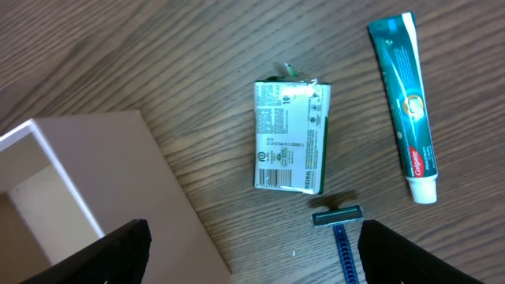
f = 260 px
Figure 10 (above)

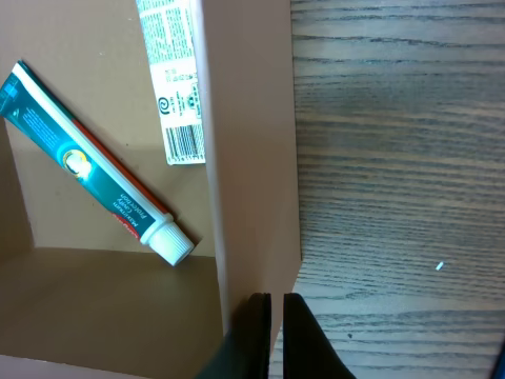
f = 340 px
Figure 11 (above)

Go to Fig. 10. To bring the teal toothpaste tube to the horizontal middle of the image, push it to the left.
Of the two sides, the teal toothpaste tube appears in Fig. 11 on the left.
